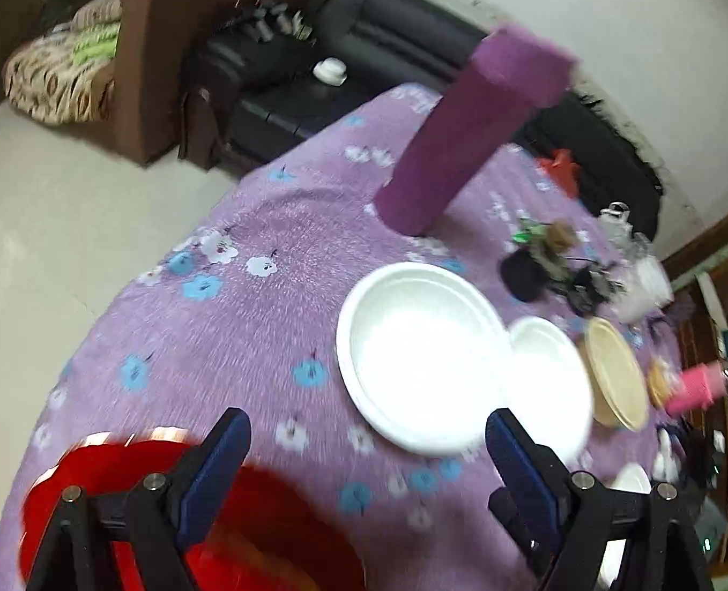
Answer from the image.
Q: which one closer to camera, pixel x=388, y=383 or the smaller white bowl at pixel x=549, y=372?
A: Should be pixel x=388, y=383.
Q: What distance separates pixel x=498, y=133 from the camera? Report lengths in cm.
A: Looks like 21.5 cm.
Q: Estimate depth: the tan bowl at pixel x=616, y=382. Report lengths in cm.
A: Around 33.9 cm.
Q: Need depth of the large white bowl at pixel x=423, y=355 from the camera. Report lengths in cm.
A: Roughly 24.9 cm from the viewpoint.
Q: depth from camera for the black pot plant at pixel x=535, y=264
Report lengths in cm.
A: The black pot plant at pixel x=535, y=264 sits about 30.8 cm away.
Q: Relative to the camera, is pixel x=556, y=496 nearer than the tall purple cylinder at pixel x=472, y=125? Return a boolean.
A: true
